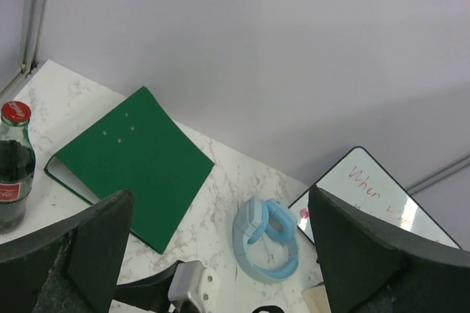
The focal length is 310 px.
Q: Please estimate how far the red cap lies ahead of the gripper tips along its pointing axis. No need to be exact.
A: 175mm
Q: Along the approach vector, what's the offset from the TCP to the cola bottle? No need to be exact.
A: 159mm
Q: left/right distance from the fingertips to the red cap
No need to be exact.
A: 228mm left
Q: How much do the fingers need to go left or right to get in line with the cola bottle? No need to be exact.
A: 264mm left
